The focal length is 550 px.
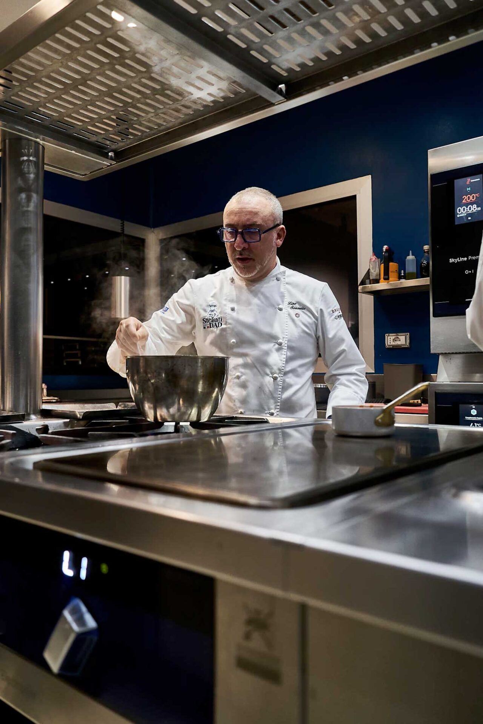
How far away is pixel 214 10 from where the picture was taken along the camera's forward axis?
1.00m

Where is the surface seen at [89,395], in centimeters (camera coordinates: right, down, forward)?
(-126, 28, 455)

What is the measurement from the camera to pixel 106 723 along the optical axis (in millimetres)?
509

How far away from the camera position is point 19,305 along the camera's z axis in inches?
66.3

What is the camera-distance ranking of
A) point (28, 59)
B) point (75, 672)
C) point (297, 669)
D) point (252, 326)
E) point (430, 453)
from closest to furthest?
point (297, 669)
point (75, 672)
point (430, 453)
point (28, 59)
point (252, 326)

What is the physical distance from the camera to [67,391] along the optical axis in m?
4.34

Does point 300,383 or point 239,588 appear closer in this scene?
point 239,588

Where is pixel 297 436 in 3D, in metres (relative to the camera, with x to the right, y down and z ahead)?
(0.10, 0.13, 0.95)

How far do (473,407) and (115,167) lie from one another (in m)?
1.75

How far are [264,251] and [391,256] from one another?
1.66 meters

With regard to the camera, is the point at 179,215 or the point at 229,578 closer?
the point at 229,578

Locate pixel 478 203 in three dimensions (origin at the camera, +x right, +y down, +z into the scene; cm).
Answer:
(109, -73, 253)

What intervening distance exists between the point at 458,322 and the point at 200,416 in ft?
6.22

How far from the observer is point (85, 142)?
5.49 feet

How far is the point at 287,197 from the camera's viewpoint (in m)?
4.12

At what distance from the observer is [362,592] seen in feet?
1.10

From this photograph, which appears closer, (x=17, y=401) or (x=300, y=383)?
(x=17, y=401)

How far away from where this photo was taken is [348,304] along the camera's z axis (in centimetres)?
387

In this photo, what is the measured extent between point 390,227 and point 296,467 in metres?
3.29

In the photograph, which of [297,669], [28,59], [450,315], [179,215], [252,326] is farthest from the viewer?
[179,215]

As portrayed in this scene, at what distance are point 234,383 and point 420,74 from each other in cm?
265

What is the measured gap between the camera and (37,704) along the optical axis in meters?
0.58

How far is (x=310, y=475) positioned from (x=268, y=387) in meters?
1.46
